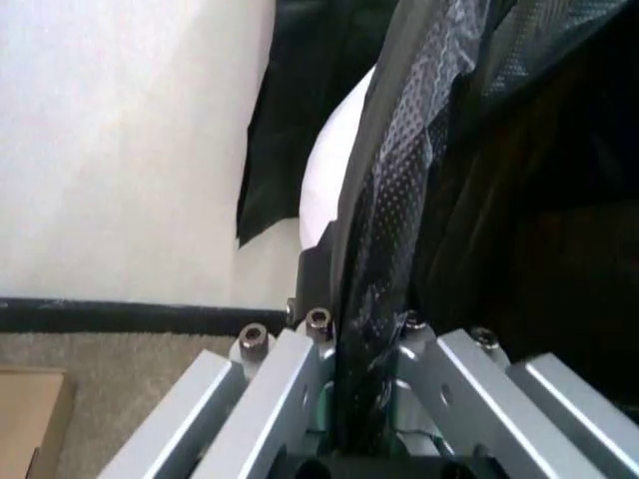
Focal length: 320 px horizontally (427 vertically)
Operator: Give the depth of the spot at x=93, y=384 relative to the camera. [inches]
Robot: roughly 17.4 inches
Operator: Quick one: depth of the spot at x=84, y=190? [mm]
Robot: roughly 363 millimetres
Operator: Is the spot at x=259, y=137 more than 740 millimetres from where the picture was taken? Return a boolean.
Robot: false
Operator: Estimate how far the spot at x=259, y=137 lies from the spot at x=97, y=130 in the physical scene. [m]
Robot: roughly 0.174 metres
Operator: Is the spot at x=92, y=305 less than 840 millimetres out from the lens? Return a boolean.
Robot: true
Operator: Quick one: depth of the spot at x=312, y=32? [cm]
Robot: roughly 27.6 centimetres
